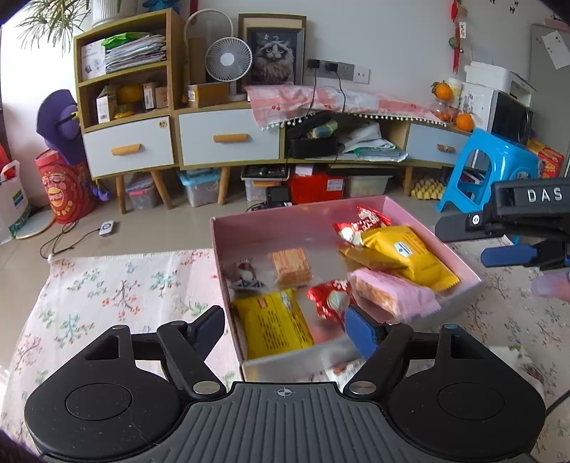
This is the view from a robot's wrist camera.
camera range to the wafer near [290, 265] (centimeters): 27.1
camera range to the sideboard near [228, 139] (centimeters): 86.3
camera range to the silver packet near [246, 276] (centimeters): 25.7
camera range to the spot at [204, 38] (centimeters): 76.8
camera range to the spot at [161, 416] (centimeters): 4.6
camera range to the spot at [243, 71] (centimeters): 82.6
